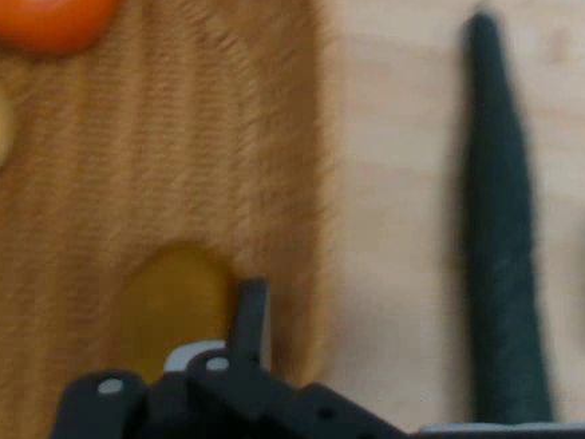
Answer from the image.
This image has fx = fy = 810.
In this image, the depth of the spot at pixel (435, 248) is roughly 39 cm.
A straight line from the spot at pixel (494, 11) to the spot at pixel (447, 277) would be 15 cm long.
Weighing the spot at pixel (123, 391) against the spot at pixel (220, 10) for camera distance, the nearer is the spot at pixel (123, 391).
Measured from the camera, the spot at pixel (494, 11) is 43 cm away.
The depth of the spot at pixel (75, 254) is 40 cm.
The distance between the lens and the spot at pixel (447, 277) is 39 cm.
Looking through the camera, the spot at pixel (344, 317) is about 39 cm away.
